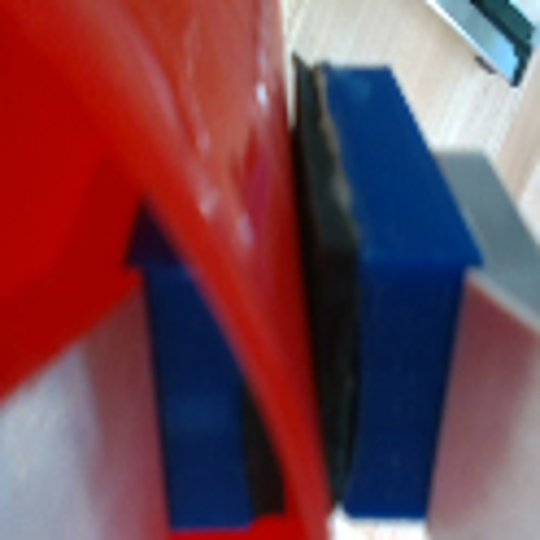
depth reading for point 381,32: 38.8 cm
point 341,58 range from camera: 38.8 cm
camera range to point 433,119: 40.6 cm
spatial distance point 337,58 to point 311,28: 2.5 cm
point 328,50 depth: 38.5 cm
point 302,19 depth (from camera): 37.8 cm
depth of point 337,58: 38.8 cm
